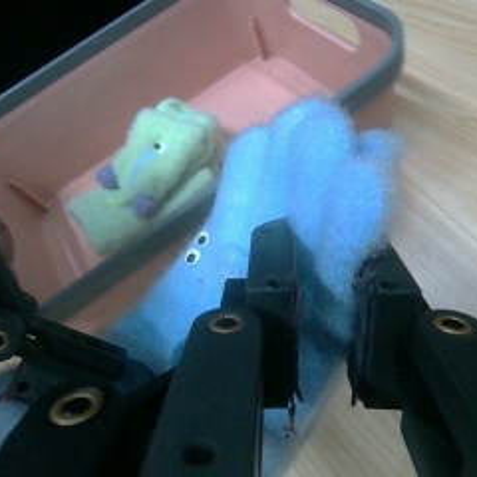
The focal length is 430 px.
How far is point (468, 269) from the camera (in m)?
0.24
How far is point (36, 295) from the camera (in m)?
0.28
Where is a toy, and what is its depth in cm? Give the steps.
Pixel: (159, 173)
Endpoints: (77, 220), (215, 119)
Apparent size = √((215 - 77)² + (220 - 119)²) = 171 px
Real size ≈ 11.4 cm
Depth = focal length × real size / apparent size = 430 × 11.4 / 171 = 28.7 cm
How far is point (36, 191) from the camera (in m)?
0.35
